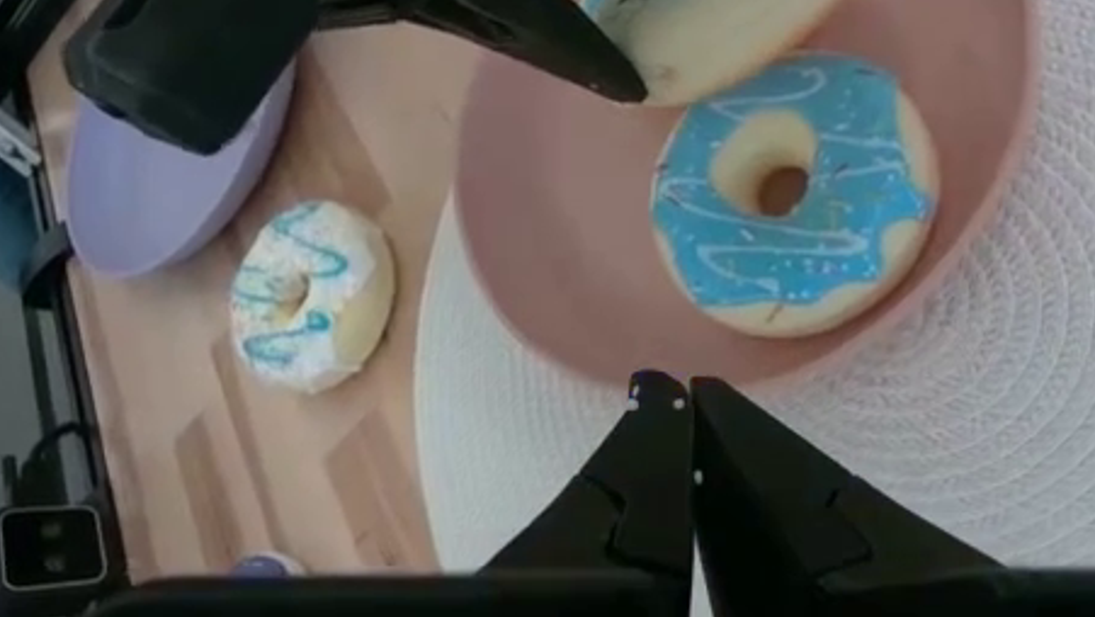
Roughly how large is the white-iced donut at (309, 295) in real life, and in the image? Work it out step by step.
Real size ≈ 7.8 cm
Edges: (282, 387), (343, 205)
Size in the image = √((343 − 282)² + (387 − 205)²) = 192 px
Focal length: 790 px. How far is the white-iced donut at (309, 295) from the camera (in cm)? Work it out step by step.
Depth = focal length × real size ÷ size in the image = 790 × 7.8 ÷ 192 = 32.1 cm
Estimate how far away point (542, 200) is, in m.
0.29
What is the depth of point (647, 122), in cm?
27.8
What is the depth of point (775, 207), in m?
0.23
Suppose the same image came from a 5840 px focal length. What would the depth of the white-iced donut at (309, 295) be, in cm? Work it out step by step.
Depth = focal length × real size ÷ size in the image = 5840 × 7.8 ÷ 192 = 237.2 cm
